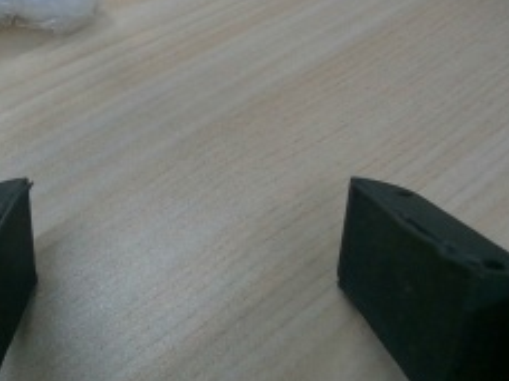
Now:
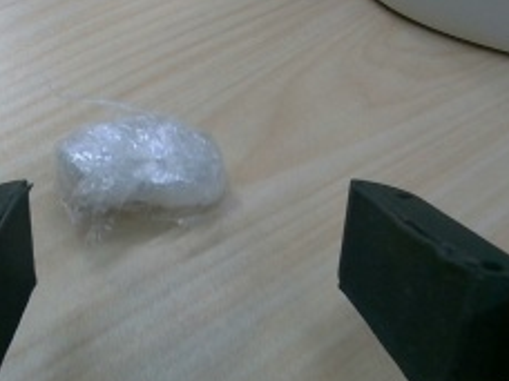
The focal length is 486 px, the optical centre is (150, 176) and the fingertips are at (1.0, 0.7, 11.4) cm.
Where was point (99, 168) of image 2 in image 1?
out of view
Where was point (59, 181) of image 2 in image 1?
out of view
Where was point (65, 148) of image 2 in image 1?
out of view
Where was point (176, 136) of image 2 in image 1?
out of view
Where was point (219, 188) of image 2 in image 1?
out of view
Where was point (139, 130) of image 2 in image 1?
out of view
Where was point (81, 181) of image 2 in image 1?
out of view
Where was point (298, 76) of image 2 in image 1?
out of view
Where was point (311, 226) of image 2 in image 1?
[181, 39]
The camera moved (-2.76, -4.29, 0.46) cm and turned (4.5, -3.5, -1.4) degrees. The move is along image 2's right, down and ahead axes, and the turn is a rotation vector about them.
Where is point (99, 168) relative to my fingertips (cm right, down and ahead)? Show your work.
In image 1: out of view, so can't triangulate
Depth by eye: about 12.8 cm
Right of the camera = (x - centre x) * depth / focal length = (99 - 150) * 12.8 / 486 = -1.3 cm
Down from the camera = (y - centre y) * depth / focal length = (168 - 176) * 12.8 / 486 = -0.2 cm
From the fingertips = (right, down, depth) - fingertips = (-1.3, -0.2, 12.8) - (1.0, 0.7, 11.4) = (-2.3, -0.9, 1.4) cm
Between the fingers? no
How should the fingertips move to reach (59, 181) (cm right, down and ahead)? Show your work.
In image 1: out of view, so can't triangulate
Depth by eye: about 13.0 cm
Right of the camera = (x - centre x) * depth / focal length = (59 - 150) * 13.0 / 486 = -2.4 cm
Down from the camera = (y - centre y) * depth / focal length = (181 - 176) * 13.0 / 486 = 0.1 cm
From the fingertips = (right, down, depth) - fingertips = (-2.4, 0.1, 13.0) - (1.0, 0.7, 11.4) = (-3.4, -0.6, 1.6) cm
Between the fingers? no
